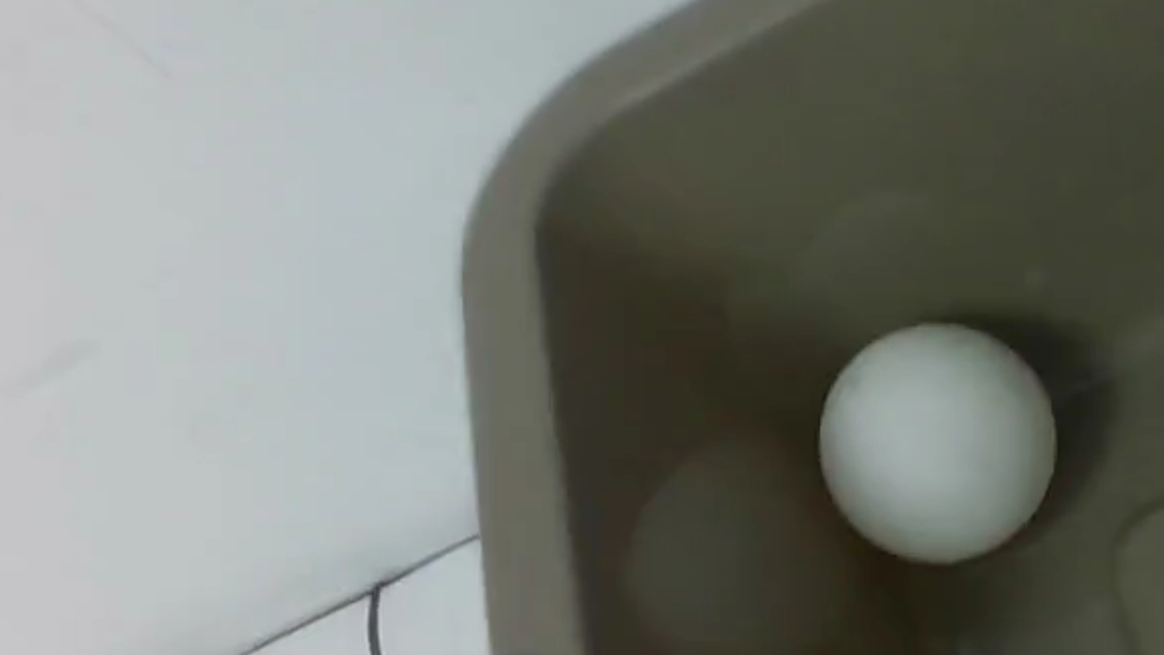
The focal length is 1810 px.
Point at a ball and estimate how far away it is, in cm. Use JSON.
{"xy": [935, 406], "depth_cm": 27.3}
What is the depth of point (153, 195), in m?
0.257
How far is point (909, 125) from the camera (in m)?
0.254
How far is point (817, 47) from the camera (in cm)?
23.9
